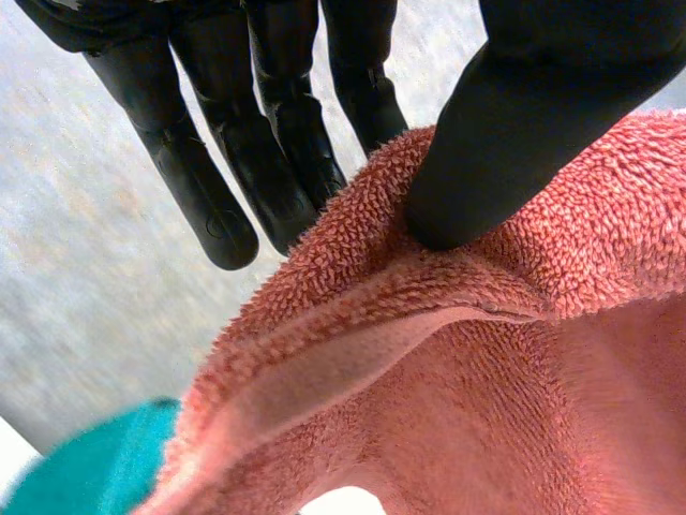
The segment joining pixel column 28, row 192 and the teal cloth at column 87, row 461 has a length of seventeen inches.
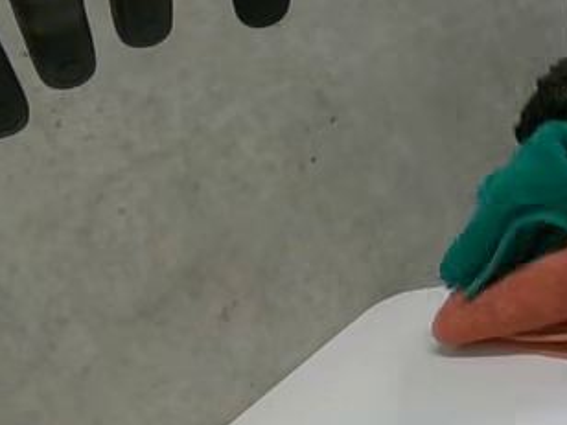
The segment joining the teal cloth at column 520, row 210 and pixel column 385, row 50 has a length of twenty-two inches.
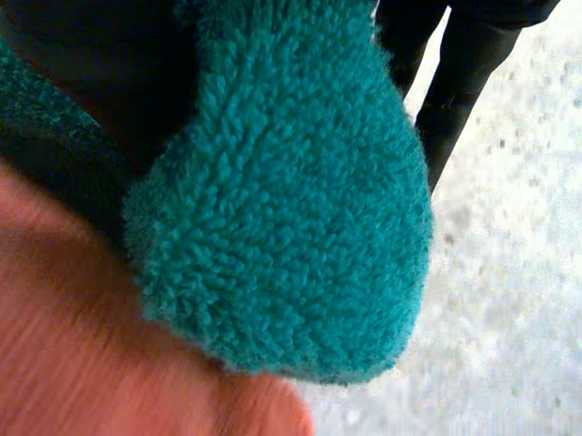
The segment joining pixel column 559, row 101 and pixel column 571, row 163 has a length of three inches.
